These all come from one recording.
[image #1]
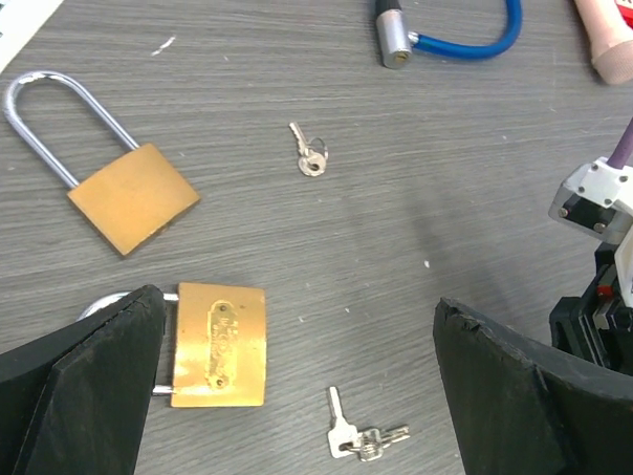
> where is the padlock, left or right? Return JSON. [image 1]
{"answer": "left"}
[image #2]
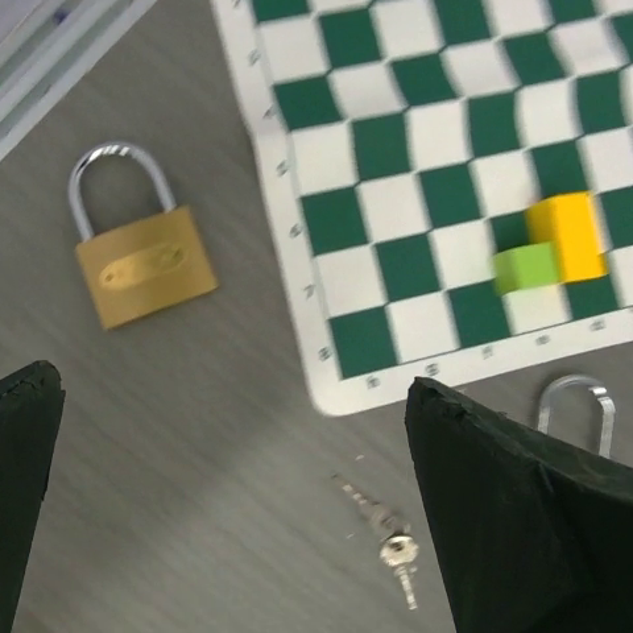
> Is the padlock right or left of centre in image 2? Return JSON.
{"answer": "left"}
